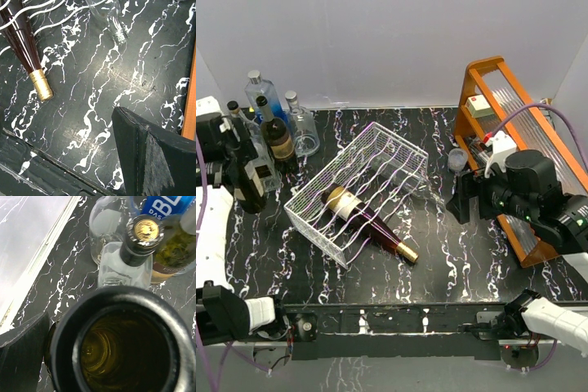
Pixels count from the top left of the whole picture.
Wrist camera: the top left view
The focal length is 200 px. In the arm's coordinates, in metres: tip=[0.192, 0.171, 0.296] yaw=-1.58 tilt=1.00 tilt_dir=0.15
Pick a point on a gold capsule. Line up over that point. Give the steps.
Gold capsule: at (41, 85)
Spot straight below the gripper: (94, 108)
Error right in the image ≈ -0.103 m
Error up in the image ≈ 0.047 m
Image right, in the arm's axes = (cos(yaw), sin(yaw)) = (cos(-1.58), sin(-1.58)) = (-0.009, -1.000)
Image up, in the arm's axes = (-sin(yaw), cos(yaw)) = (1.000, -0.009)
Move = error right × image right + error up × image up = -0.103 × (-0.009, -1.000) + 0.047 × (1.000, -0.009) = (0.048, 0.103) m
Target = tip + move = (0.192, 0.171) + (0.048, 0.103) = (0.240, 0.274) m
Length of the move = √(0.048² + 0.103²) = 0.114 m
Lined up before moving (within 0.02 m)? 0.114 ≥ 0.02, so no
